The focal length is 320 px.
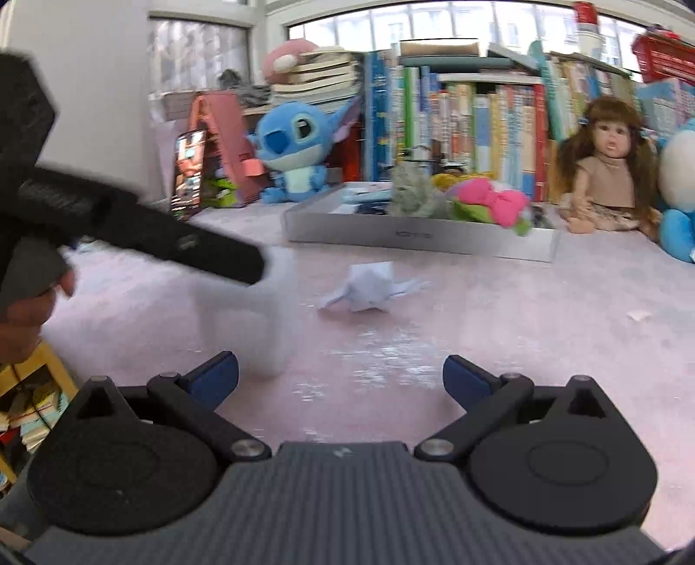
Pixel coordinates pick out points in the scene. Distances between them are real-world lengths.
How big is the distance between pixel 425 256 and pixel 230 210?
1.251 feet

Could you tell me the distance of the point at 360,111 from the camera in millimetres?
578

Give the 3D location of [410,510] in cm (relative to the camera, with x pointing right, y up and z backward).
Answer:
(1.0, -3.6, -4.0)

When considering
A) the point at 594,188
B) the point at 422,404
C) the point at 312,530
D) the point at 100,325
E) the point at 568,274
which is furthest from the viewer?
the point at 594,188

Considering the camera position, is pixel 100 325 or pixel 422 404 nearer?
pixel 422 404

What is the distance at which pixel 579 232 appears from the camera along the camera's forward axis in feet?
1.203

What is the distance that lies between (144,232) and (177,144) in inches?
23.29

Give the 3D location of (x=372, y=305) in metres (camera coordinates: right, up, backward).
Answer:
(0.019, -0.019, -0.222)

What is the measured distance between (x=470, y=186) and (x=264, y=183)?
1.534 feet

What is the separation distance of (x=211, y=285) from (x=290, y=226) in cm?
22.0

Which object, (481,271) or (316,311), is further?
(481,271)

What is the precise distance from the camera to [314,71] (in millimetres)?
588

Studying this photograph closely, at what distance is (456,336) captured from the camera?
197 millimetres

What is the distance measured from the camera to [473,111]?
0.526 metres

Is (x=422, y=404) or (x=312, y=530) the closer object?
(x=312, y=530)

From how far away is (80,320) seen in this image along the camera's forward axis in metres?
0.236

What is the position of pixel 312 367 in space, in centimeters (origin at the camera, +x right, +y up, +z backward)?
(-1.8, -5.2, -18.2)

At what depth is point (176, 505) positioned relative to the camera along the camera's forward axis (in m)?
0.037

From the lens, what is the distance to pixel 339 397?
0.522 feet

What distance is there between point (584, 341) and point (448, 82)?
1.766 ft

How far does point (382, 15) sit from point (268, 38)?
13.98 inches

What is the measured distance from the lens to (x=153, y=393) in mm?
72

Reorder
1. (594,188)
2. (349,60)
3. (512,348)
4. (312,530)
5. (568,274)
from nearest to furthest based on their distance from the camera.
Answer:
(312,530)
(512,348)
(568,274)
(594,188)
(349,60)
